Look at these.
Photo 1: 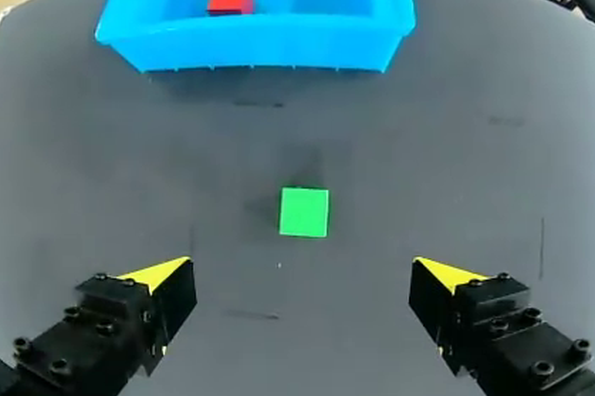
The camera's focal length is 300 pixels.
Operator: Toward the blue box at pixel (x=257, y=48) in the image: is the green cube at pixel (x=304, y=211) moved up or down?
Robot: up
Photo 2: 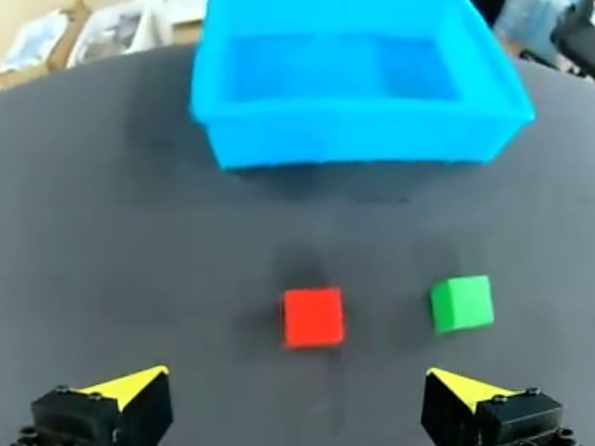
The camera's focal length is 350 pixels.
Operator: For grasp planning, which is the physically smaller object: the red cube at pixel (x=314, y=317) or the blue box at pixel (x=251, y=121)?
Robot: the red cube
